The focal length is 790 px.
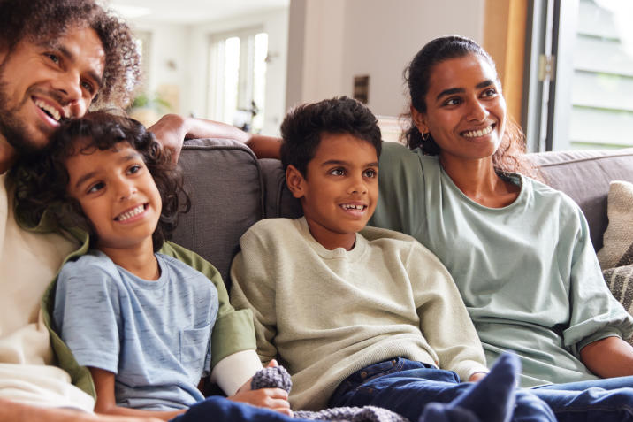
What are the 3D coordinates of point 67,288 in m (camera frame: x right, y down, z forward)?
(-0.40, 0.12, 1.26)

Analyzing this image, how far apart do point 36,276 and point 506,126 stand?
1.31 meters

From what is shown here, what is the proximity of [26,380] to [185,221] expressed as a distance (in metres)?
0.54

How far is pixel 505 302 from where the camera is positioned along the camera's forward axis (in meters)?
1.78

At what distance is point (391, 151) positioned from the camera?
1.92 meters

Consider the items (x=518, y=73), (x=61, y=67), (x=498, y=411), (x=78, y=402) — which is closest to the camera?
(x=498, y=411)

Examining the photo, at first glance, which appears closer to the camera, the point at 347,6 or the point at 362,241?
the point at 362,241

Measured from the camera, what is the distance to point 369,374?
1462 mm

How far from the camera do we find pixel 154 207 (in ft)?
4.59

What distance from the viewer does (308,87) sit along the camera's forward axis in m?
4.43

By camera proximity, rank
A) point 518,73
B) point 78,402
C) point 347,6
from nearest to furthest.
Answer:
1. point 78,402
2. point 518,73
3. point 347,6

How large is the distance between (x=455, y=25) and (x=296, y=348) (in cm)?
256

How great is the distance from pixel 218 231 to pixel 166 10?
10.3m

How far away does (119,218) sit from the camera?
135cm

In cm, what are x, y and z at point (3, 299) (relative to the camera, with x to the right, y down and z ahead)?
(-51, 14, 127)

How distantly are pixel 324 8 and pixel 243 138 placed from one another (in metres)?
2.55

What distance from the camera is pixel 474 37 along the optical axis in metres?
3.67

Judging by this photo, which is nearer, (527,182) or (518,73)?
(527,182)

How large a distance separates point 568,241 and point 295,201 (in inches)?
25.4

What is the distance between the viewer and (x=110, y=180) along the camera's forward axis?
1.37m

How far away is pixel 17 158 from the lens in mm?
1409

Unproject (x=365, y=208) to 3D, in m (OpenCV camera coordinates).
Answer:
(0.10, -0.01, 1.69)

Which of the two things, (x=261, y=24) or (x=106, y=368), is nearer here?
(x=106, y=368)
